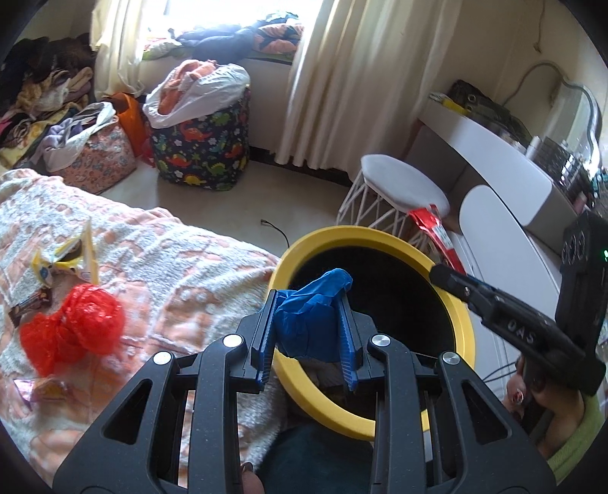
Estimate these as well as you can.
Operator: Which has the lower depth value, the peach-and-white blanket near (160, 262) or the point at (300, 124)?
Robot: The peach-and-white blanket near (160, 262) is nearer.
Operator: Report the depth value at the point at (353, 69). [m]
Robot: The point at (353, 69) sits about 0.868 metres away.
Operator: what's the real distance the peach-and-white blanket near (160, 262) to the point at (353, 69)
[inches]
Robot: 44.5 inches
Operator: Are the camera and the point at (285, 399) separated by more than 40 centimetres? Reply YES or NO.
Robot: NO.
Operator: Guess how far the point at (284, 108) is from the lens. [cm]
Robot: The point at (284, 108) sits about 111.3 centimetres away.
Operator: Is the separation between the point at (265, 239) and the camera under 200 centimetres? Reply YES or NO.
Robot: YES.
